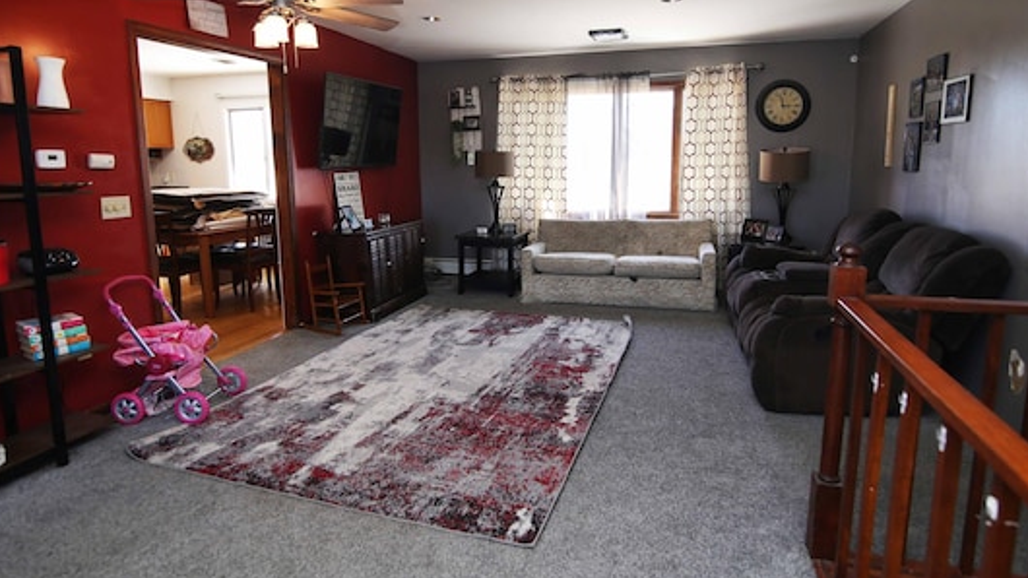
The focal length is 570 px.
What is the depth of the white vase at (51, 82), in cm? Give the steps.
Edges: (53, 56), (52, 109)
Real span ≈ 25.4 cm
Span in the image = √((53 − 52)² + (109 − 56)²) = 53 px
Distance = focal length × real span / span in the image = 570 × 25.4 / 53 = 273.2 cm
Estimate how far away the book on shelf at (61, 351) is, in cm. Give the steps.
Edges: (23, 353), (91, 348)
Real span ≈ 33.4 cm
Span in the image = √((91 − 23)² + (353 − 348)²) = 68 px
Distance = focal length × real span / span in the image = 570 × 33.4 / 68 = 280.0 cm
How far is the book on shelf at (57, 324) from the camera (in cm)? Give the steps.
Edges: (15, 329), (83, 318)
Real span ≈ 33.8 cm
Span in the image = √((83 − 15)² + (329 − 318)²) = 69 px
Distance = focal length × real span / span in the image = 570 × 33.8 / 69 = 279.2 cm
